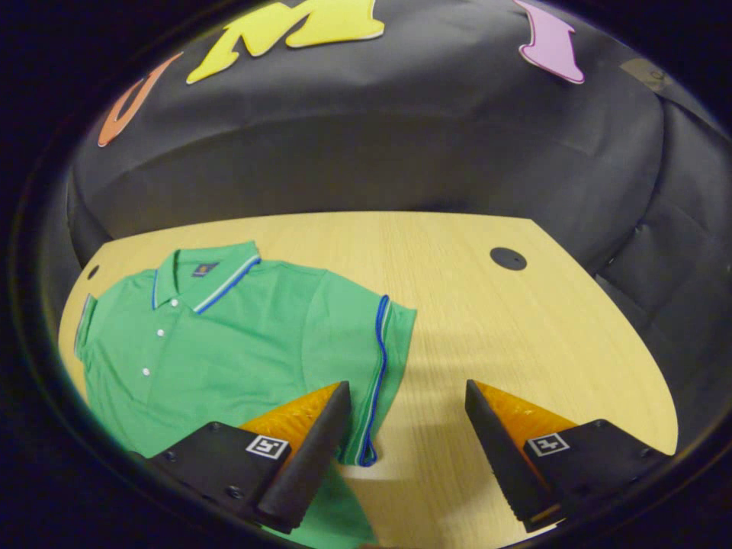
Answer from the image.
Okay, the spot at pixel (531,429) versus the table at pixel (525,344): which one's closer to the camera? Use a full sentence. Of the spot at pixel (531,429) and the table at pixel (525,344), nearest the camera position is the spot at pixel (531,429).
